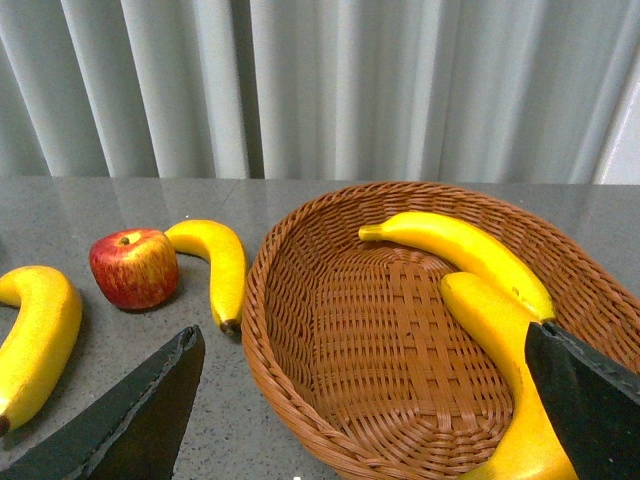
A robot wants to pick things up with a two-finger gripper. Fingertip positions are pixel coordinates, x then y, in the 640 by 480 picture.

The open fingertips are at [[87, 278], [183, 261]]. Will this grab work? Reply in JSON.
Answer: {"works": true}

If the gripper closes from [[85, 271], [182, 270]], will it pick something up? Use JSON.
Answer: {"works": true}

